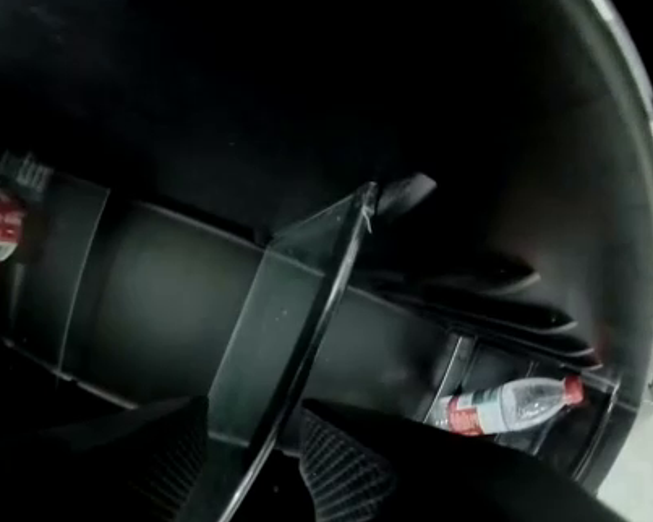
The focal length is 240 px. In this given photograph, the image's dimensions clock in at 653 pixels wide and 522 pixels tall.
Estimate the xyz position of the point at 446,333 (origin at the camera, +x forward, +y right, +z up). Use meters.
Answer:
(0.426, 0.217, -0.121)

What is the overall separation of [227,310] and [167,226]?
0.133 meters

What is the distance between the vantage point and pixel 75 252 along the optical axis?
208 mm

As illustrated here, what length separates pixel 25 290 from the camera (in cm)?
17.2

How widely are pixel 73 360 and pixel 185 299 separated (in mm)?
201

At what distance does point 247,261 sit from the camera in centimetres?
29.5

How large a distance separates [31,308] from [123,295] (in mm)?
162

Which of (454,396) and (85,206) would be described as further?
(454,396)

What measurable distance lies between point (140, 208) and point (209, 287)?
0.454 feet

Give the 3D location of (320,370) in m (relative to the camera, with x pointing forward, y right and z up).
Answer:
(0.339, -0.004, -0.158)

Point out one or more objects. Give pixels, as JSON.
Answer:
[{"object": "glass shelf", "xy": [287, 300]}, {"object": "clear bottle", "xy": [512, 404]}]

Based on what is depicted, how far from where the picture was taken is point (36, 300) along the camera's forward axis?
18.0cm

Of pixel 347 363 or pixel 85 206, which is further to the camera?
pixel 347 363

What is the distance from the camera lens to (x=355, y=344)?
35.7cm

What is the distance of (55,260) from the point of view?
0.638ft

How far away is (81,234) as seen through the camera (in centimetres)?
21.1

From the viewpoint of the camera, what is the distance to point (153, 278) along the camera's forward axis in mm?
251
